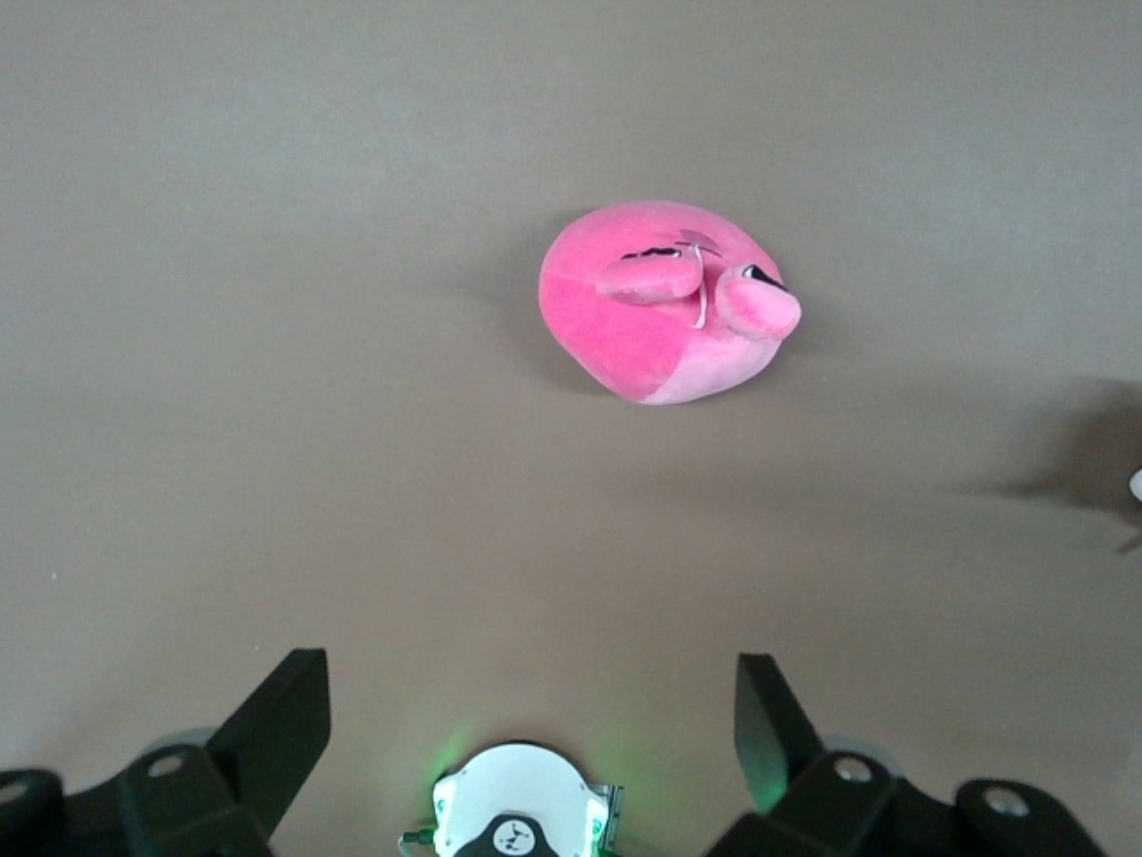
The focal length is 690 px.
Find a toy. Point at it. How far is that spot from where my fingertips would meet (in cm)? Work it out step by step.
Where the fingertips would meet: at (532, 697), depth: about 16.4 cm
Toy: at (664, 299), depth: about 42.0 cm
Ahead = object depth - fingertip depth = 42.0 - 16.4 = 25.6 cm
Right of the fingertips: about 6.4 cm
Down from the fingertips: about -14.5 cm
Straight-line distance = sqrt(ahead^2 + right^2 + down^2) = sqrt(25.6^2 + 6.4^2 + (-14.5)^2) = 30.1 cm
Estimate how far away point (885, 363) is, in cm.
59.2
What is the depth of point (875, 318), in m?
0.58
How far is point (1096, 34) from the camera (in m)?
0.52
